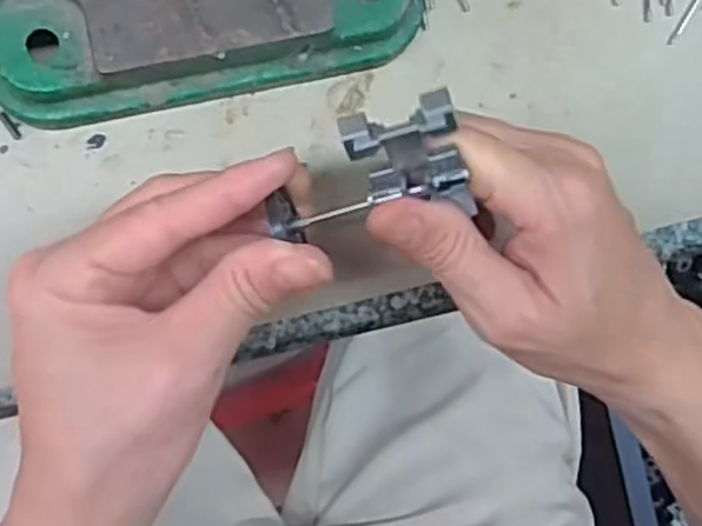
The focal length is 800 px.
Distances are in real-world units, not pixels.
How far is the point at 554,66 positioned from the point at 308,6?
0.115m

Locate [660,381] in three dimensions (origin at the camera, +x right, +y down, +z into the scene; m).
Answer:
(0.098, 0.036, 0.266)

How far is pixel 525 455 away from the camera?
50.6cm

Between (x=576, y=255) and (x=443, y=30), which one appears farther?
(x=443, y=30)

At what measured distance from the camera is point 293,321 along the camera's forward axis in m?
0.312

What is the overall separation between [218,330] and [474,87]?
0.159 m

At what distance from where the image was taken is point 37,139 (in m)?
0.293

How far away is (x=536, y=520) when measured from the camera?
49.2cm

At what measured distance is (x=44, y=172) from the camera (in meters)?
0.295

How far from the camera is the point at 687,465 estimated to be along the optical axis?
28.6cm

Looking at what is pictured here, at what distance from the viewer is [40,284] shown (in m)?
0.221

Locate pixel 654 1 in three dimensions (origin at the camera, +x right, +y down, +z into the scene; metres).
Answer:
(0.128, -0.112, 0.333)

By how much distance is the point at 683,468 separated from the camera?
0.289 metres

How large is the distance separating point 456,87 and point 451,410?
253mm

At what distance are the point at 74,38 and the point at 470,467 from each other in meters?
0.349

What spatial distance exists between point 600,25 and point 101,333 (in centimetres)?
23.7

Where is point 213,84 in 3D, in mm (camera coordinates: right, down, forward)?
(-52, -67, 291)

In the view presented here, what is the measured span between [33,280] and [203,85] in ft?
0.343

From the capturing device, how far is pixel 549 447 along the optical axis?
51.8cm
